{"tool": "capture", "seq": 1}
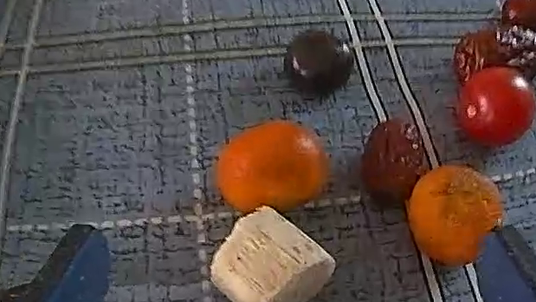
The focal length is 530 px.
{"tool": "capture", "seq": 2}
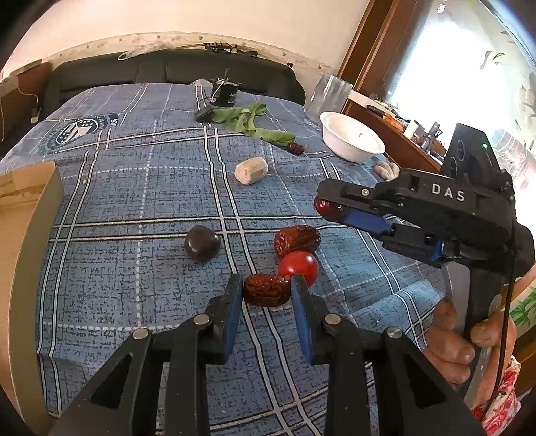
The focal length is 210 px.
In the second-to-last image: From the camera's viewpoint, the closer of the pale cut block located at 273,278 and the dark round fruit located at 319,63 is the pale cut block.
